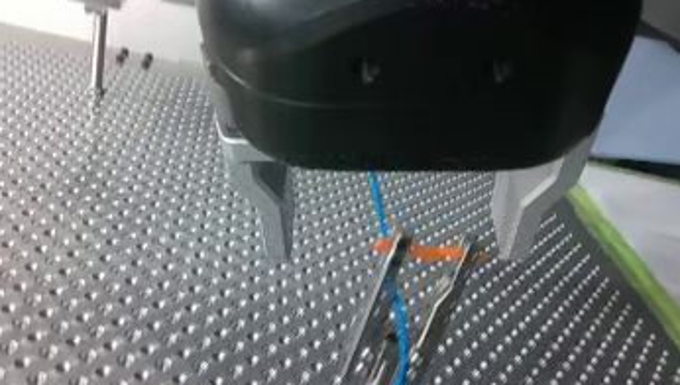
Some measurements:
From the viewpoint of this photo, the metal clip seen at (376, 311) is 0.202 metres away.
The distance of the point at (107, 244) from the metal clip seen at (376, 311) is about 0.277 metres.
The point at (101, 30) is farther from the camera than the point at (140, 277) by 0.217 metres.
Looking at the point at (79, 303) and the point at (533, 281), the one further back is the point at (533, 281).
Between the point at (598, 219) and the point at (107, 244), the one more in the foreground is the point at (107, 244).
